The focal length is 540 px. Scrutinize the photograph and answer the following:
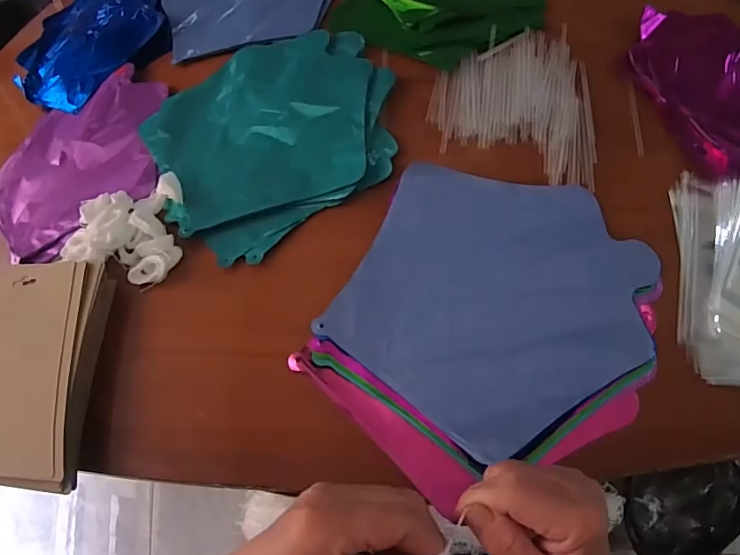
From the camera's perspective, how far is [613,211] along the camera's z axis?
1.407 ft

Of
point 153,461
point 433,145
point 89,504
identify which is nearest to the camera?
point 153,461

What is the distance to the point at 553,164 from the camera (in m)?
0.455

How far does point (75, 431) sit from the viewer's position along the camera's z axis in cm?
35.5

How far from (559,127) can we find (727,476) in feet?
2.424

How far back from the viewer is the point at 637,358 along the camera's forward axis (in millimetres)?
367

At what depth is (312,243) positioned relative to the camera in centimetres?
44.2

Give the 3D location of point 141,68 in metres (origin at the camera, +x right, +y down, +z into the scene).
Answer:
(-0.269, -0.247, 0.567)

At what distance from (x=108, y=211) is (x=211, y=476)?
235mm

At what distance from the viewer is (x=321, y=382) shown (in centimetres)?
37.8

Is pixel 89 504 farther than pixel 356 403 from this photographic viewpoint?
Yes

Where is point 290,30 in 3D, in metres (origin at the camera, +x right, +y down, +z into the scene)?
(-0.090, -0.280, 0.565)

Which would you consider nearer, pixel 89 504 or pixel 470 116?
pixel 470 116

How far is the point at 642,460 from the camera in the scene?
0.338 meters

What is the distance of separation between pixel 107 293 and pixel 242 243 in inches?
5.02

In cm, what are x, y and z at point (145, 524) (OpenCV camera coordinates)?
(-51.4, 56.2, 107.4)

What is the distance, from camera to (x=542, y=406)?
0.353 metres

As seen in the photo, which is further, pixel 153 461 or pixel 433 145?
pixel 433 145

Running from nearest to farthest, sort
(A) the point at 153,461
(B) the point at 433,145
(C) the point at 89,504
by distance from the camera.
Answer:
(A) the point at 153,461, (B) the point at 433,145, (C) the point at 89,504

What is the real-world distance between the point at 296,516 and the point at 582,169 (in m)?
0.378

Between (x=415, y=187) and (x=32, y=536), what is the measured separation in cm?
130.6

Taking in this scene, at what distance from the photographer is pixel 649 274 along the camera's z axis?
0.399 metres

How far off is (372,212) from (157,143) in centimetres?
23.2
